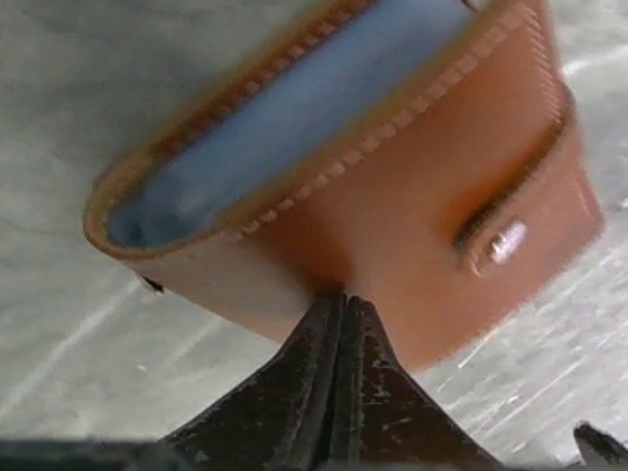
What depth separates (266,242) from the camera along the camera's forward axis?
0.120m

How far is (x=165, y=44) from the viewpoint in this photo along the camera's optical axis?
0.114 meters

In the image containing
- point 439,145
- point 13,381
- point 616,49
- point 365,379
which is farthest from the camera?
point 616,49

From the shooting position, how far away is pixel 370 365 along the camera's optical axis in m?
0.106

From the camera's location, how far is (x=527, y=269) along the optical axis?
16.9cm

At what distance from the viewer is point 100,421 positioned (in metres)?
0.185

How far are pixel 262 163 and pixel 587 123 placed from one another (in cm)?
11.1

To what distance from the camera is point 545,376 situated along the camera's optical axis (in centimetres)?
36.9

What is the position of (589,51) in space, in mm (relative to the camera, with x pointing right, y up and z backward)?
(64, 43, -174)

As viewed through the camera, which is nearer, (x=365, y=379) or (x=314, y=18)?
(x=365, y=379)

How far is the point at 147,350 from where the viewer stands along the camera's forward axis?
0.173 metres

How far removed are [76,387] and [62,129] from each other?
0.237 ft

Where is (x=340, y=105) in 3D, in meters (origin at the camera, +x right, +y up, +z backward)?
(0.004, 0.020, -0.123)

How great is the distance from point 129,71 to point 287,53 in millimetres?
25

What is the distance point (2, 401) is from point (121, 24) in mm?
88

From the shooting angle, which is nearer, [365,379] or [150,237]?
[365,379]

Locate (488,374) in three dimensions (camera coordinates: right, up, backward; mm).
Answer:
(72, -57, -319)

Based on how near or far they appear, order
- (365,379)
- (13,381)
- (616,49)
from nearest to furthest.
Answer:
(365,379) → (13,381) → (616,49)

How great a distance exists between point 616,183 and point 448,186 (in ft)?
0.434

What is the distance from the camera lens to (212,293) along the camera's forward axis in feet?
0.437

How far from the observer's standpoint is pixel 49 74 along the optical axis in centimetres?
10.9

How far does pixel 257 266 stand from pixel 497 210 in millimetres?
46
